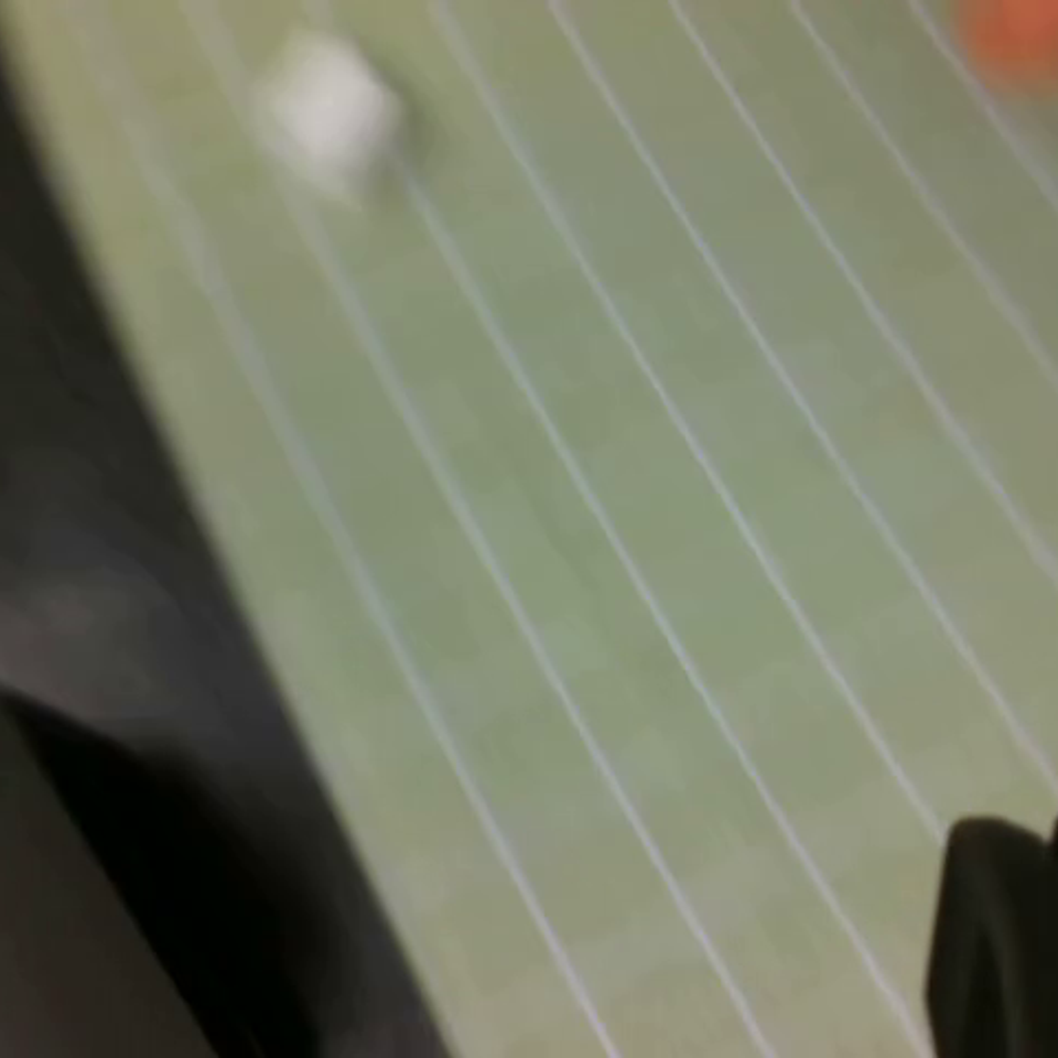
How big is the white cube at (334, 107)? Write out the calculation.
Physical size ≈ 4.6 cm
Edge pixels: (291, 166), (369, 62)
Size in pixels = √((369 - 291)² + (166 - 62)²) = 130 px
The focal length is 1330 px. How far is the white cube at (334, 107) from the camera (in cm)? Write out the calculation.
Depth = focal length × physical size / size in pixels = 1330 × 4.6 / 130 = 47.1 cm
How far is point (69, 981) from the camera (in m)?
0.368
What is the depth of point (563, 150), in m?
0.480
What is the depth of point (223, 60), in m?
0.490
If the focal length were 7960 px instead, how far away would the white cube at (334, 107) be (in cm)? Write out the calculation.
Depth = focal length × physical size / size in pixels = 7960 × 4.6 / 130 = 281.7 cm
